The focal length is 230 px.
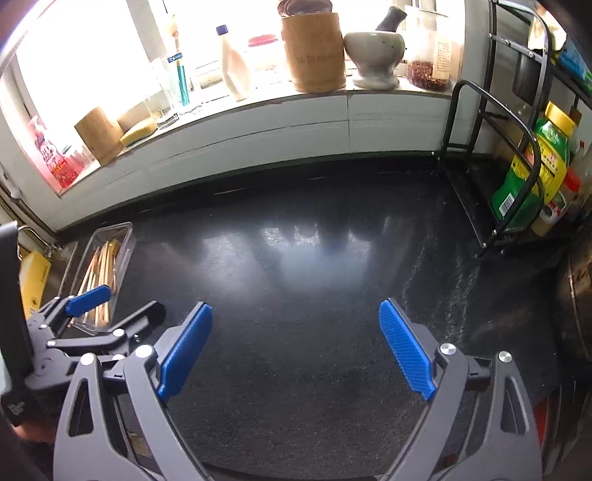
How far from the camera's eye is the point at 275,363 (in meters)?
0.27

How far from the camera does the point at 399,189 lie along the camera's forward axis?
0.40 metres

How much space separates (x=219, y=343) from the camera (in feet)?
0.98

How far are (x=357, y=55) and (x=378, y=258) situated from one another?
1.082ft

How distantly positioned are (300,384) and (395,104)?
1.517 feet

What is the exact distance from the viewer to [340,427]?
21.2 centimetres

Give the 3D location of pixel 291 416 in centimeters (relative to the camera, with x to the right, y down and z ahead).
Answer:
(-0.7, 22.3, 22.9)

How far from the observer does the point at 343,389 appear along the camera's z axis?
0.789 ft

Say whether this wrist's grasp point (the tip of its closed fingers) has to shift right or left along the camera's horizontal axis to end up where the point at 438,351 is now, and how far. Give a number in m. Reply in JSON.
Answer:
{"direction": "right", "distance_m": 0.051}

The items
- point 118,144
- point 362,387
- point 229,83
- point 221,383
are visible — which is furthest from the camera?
point 118,144

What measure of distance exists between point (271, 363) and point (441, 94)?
52.0 centimetres

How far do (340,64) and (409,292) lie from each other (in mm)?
367

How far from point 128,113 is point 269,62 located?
0.35 meters

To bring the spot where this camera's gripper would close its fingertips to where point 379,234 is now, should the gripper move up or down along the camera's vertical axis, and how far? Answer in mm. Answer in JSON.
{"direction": "up", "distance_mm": 50}

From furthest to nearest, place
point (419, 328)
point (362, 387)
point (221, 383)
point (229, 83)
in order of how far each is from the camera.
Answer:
point (229, 83)
point (221, 383)
point (362, 387)
point (419, 328)

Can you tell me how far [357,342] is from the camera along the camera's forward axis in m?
0.27

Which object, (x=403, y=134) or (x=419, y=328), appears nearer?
(x=419, y=328)

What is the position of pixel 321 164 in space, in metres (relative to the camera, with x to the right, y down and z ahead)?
(0.047, -0.154, 0.425)

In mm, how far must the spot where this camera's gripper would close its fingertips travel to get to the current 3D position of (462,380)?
96

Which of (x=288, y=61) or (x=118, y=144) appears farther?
(x=118, y=144)

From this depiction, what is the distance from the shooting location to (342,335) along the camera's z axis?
0.921 ft

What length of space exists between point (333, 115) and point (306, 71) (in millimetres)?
95

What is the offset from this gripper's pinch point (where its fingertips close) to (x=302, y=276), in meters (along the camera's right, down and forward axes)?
(0.006, 0.014, 0.209)

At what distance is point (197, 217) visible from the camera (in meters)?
0.45

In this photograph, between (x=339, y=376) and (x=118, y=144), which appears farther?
(x=118, y=144)

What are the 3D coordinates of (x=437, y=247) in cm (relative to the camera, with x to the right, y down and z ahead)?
(23.1, 0.8, 32.2)

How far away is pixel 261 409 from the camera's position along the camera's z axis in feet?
0.78
